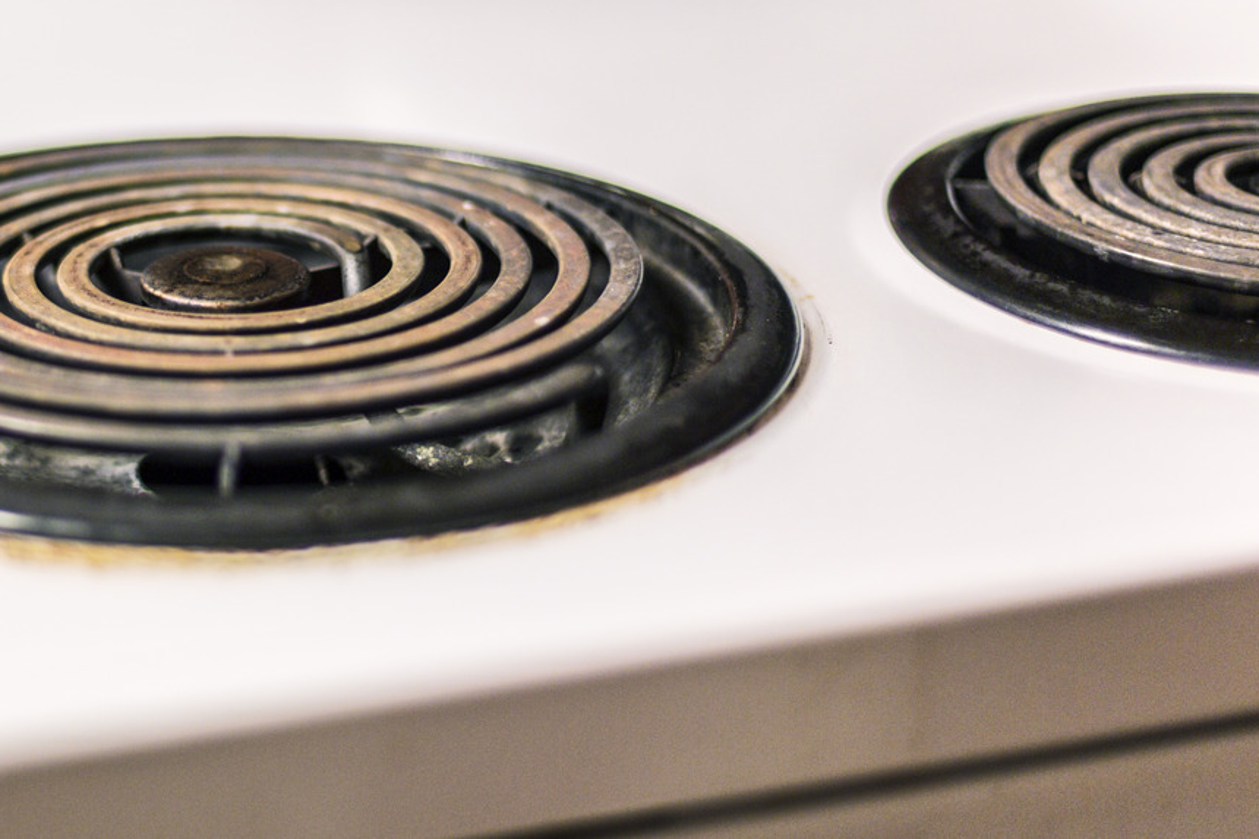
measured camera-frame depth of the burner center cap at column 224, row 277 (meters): 0.783
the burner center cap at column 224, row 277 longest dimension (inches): 1.5
